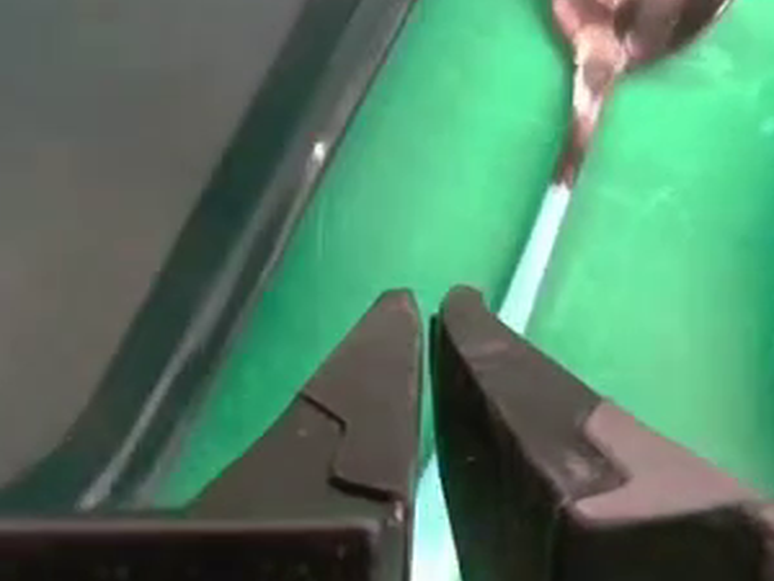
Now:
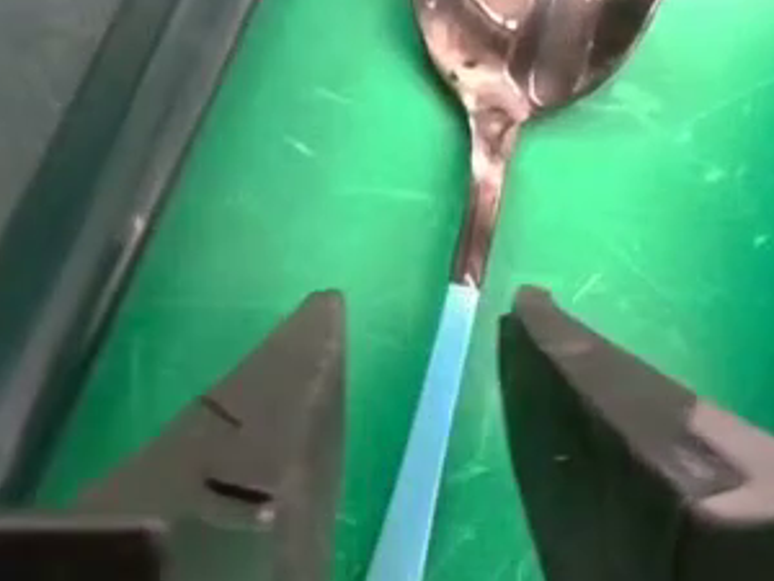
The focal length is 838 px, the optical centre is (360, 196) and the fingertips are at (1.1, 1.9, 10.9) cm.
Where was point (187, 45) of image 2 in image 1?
[379, 1]
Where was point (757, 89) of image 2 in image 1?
out of view
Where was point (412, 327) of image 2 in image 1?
[519, 214]
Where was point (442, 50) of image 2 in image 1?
[563, 12]
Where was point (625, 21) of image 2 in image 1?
[702, 11]
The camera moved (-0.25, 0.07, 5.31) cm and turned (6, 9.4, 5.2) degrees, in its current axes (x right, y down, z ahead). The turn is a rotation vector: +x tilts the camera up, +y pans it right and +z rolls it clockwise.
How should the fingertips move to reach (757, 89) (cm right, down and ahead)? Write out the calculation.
In image 1: out of view, so can't triangulate
Depth by eye ≈ 14.9 cm
Right of the camera = (x - centre x) × depth / focal length = (757 - 360) × 14.9 / 838 = 7.1 cm
Down from the camera = (y - centre y) × depth / focal length = (89 - 196) × 14.9 / 838 = -1.9 cm
Offset = (right, down, depth) - fingertips = (7.1, -1.9, 14.9) - (1.1, 1.9, 10.9) = (6.0, -3.8, 4.0) cm
Between the fingers? no
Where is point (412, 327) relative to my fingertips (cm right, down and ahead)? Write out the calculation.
In image 1: (519, 214)
Lens distortion: small
Without the rotation = (519, 214) rotated by (-6, -9.4, -5.2) degrees = (385, 293)
Disparity in y = 293 - 327 = -34 px
Pixels from centre = 293 - 196 = 97 px
Depth = (focal length × move down - pixels from centre × move ahead) / disparity = (838 × 0.07 - 97 × 5.31) / (-34) = (58.66 - 515.07) / (-34) = -456.41 / (-34) = 13.4 cm
Right of the camera = (x - centre x) × depth / focal length = (412 - 360) × 13.4 / 838 = 0.8 cm
Down from the camera = (y - centre y) × depth / focal length = (327 - 196) × 13.4 / 838 = 2.1 cm
Offset = (right, down, depth) - fingertips = (0.8, 2.1, 13.4) - (1.1, 1.9, 10.9) = (-0.3, 0.2, 2.5) cm
Between the fingers? no
